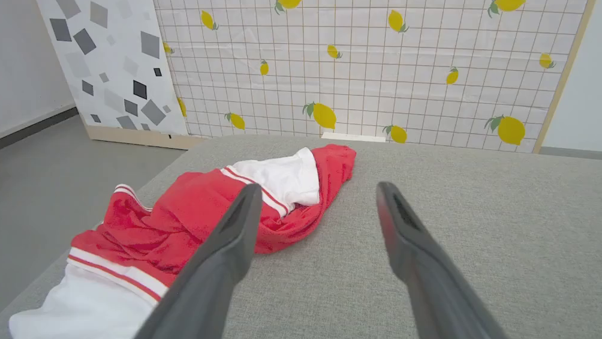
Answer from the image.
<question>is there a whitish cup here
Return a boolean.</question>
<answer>False</answer>
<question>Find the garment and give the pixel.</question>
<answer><190, 224></answer>
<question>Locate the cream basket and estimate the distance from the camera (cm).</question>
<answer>No cream basket visible</answer>
